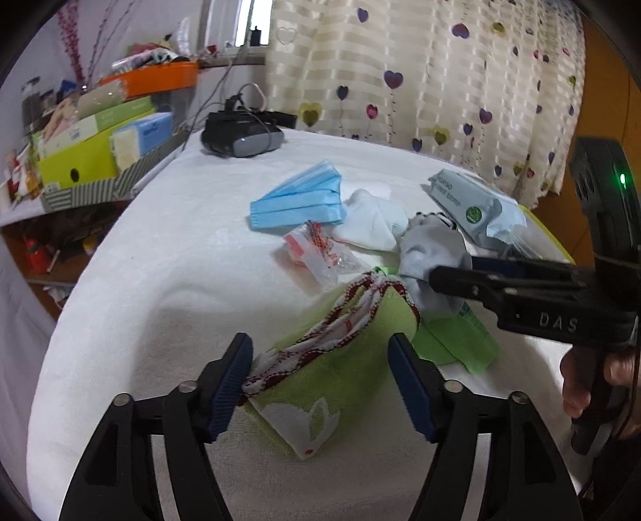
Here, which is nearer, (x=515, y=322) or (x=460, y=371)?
(x=515, y=322)

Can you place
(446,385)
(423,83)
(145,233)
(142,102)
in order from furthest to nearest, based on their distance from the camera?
(423,83) > (142,102) > (145,233) > (446,385)

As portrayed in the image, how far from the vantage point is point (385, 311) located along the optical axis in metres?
0.127

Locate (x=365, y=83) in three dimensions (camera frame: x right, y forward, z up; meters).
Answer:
(0.134, 0.557, 0.548)

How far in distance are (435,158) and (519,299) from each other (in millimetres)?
869

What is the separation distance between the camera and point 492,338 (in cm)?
16.4

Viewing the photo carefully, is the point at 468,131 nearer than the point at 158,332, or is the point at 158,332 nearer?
the point at 158,332

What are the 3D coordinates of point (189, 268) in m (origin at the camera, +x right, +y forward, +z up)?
(-0.103, 0.177, 0.003)

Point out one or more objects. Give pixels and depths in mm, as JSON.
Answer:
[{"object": "green towel", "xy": [340, 361], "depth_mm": 105}, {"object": "bed", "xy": [160, 281], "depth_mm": 163}]

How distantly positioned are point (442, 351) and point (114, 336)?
0.231 metres

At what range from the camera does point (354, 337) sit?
0.369 ft

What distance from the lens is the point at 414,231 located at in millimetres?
190

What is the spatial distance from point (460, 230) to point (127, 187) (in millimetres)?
483

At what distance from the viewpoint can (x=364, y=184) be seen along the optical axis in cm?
28.0

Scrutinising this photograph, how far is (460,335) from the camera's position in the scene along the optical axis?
0.164 meters

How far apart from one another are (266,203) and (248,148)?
0.692ft

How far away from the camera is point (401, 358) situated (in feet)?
0.305

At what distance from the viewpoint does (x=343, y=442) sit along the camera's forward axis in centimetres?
10.7
